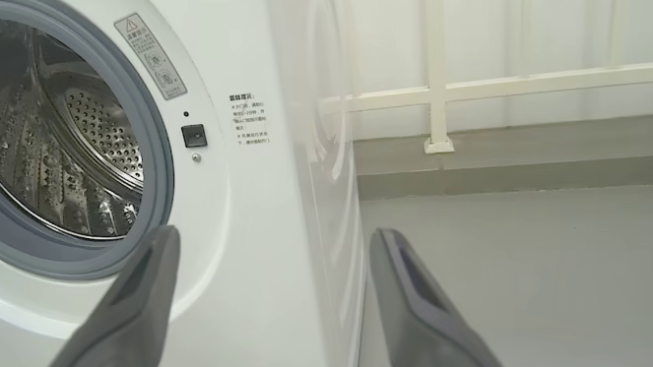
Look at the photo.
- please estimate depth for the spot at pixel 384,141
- 1.330 m
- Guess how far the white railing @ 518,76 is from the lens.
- 1.182 m
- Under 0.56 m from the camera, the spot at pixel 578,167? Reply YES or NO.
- NO
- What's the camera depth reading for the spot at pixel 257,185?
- 0.434 m
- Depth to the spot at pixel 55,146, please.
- 0.744 m
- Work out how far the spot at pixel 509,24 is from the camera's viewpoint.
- 1.156 m
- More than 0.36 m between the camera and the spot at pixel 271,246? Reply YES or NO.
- YES
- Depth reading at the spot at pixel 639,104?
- 1.260 m
